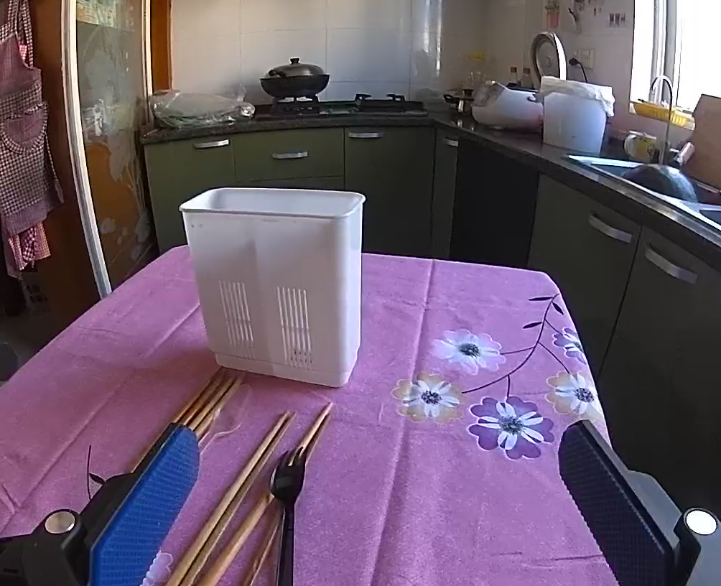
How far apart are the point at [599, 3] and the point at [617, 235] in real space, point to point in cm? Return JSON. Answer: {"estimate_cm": 125.7}
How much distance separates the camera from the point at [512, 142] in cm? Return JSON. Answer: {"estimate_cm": 123.1}
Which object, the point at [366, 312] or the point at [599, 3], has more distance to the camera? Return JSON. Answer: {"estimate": "point at [599, 3]"}
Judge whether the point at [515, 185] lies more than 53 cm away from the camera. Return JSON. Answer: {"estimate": true}
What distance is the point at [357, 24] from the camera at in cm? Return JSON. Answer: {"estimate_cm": 203.6}
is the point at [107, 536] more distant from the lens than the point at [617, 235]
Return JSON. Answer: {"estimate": false}
